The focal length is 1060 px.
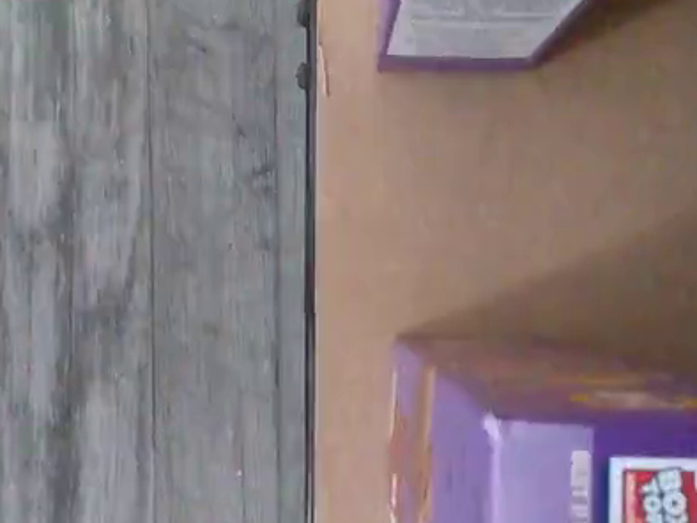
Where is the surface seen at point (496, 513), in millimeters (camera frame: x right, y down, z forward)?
(19, 32, 134)

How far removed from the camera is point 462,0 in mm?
252

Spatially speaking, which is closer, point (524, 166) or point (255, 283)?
point (524, 166)

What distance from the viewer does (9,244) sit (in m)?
0.399

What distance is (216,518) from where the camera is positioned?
1.312 ft

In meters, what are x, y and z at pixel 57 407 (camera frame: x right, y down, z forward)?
(-0.110, 0.055, 0.399)

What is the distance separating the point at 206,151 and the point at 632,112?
156 millimetres

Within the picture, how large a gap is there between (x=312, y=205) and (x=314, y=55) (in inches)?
1.84

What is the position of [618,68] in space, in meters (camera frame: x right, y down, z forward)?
(0.083, -0.059, 0.335)

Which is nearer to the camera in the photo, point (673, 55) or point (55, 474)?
point (673, 55)

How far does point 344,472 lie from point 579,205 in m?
0.112

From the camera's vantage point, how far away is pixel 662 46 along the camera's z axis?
13.20 inches

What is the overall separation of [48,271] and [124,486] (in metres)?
0.086

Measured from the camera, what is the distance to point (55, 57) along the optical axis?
401mm

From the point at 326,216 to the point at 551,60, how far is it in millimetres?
84

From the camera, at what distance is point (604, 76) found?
0.335m

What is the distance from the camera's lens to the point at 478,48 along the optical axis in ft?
0.994

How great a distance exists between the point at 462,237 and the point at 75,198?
0.503 feet

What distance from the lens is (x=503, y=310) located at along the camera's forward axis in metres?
0.335

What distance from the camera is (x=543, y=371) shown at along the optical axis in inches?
8.08

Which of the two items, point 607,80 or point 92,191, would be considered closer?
point 607,80
